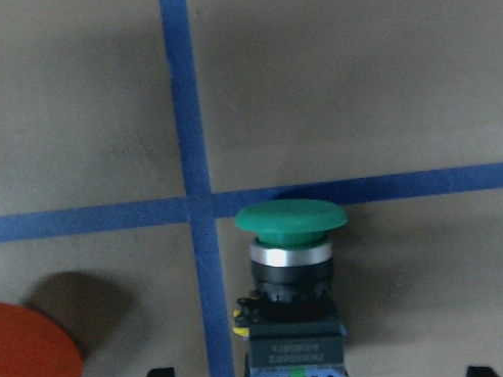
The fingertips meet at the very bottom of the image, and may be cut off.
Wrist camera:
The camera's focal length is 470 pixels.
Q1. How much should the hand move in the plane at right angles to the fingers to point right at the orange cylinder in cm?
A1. 9.9 centimetres left, 0.7 centimetres up

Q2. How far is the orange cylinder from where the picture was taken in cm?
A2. about 15.3 centimetres

